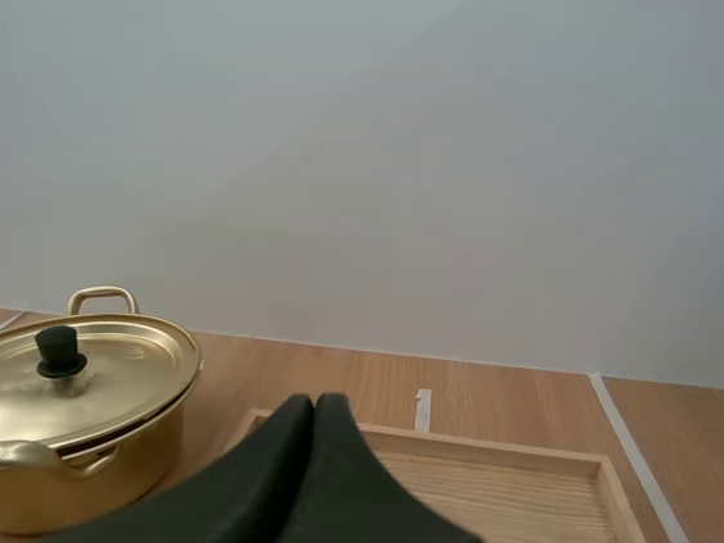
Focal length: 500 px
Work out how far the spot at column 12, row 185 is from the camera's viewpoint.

That's 51 cm.

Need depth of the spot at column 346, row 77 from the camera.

Its depth is about 42 cm.

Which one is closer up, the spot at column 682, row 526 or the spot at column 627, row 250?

The spot at column 682, row 526 sits closer.

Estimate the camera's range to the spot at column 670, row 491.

Maybe 34 cm.

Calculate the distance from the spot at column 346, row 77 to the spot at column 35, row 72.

Approximately 29 cm.

